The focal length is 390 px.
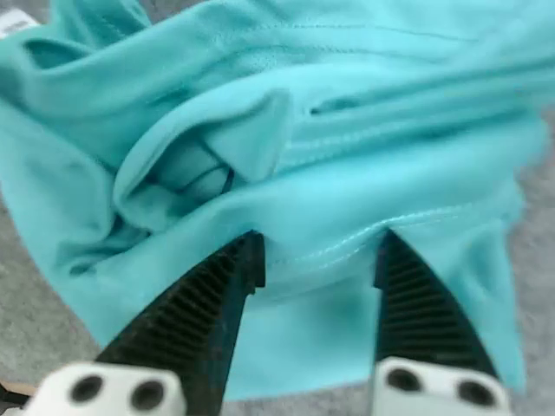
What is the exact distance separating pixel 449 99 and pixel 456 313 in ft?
0.238

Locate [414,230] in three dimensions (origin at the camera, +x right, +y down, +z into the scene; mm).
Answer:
(51, 10, 143)

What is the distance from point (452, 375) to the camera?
0.074 m

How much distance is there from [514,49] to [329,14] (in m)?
0.058

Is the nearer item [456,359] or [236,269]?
[456,359]

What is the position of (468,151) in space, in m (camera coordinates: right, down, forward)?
(0.065, -0.017, 0.131)

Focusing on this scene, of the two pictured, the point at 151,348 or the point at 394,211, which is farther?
the point at 394,211

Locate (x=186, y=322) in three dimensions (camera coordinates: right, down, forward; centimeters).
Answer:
(-2.1, 2.9, 9.4)

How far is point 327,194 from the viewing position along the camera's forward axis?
131mm

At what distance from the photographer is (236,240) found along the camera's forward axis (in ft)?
0.424

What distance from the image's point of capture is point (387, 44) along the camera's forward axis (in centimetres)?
12.6

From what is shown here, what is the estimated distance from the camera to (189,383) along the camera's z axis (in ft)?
0.254

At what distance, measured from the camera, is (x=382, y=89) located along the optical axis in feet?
0.418

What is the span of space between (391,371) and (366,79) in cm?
8.8

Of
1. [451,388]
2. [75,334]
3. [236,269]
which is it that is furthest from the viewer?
[75,334]

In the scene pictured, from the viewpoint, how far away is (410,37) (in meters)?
0.125

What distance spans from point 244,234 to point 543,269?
132 mm

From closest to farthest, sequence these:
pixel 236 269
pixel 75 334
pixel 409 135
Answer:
pixel 236 269
pixel 409 135
pixel 75 334

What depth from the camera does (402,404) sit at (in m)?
0.069

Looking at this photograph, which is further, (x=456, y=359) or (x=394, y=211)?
(x=394, y=211)

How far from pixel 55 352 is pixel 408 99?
0.749 ft

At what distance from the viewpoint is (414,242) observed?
0.144m
